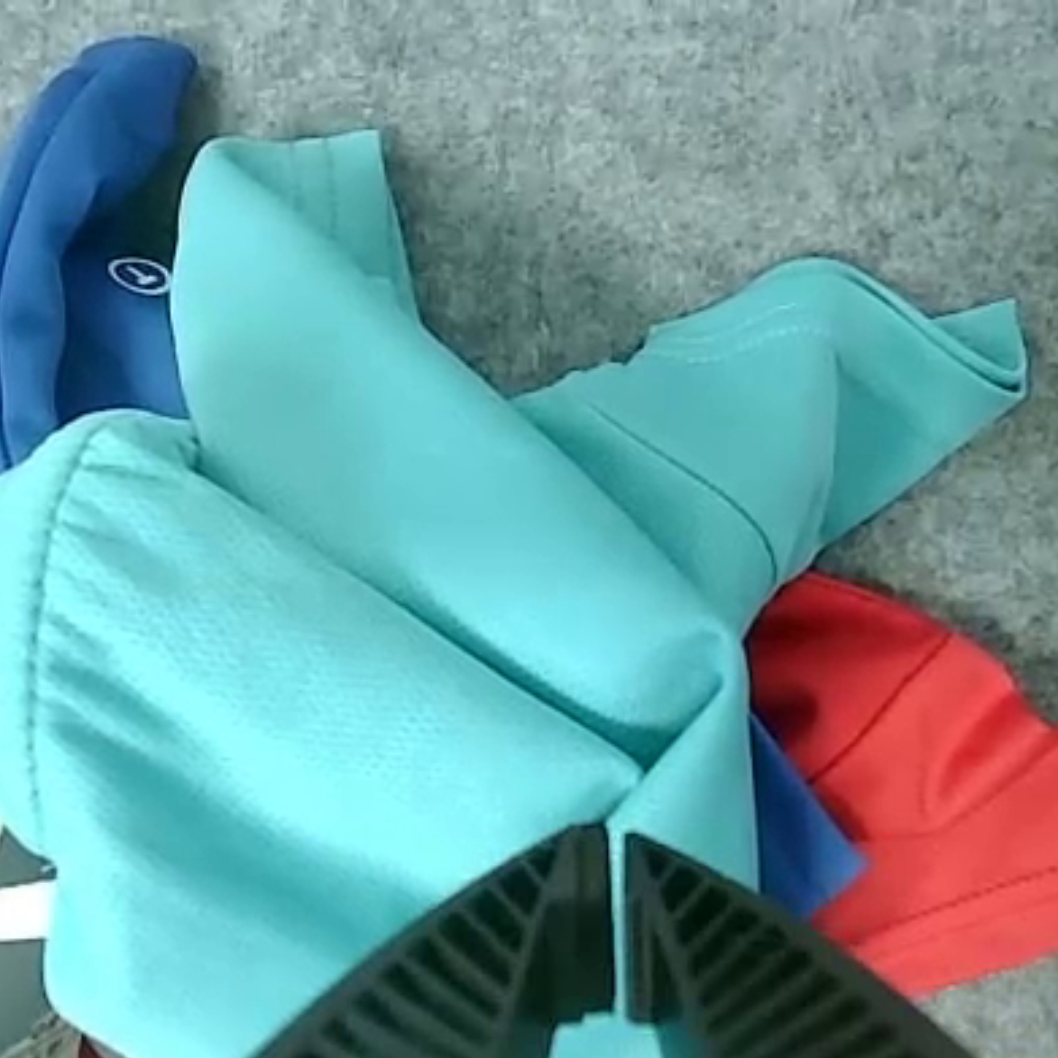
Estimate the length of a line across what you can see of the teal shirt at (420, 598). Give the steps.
Physical size ≈ 10.0 cm
Opposite edges: (92, 417), (749, 779)
Size in the image = √((749 - 92)² + (779 - 417)²) = 750 px
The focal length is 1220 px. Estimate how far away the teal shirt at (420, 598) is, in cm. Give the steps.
Depth = focal length × physical size / size in the image = 1220 × 10.0 / 750 = 16.3 cm
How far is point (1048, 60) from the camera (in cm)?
24.8
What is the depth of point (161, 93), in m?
0.251
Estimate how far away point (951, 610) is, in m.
0.258
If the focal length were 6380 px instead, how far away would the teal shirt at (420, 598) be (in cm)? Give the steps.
Depth = focal length × physical size / size in the image = 6380 × 10.0 / 750 = 85.1 cm
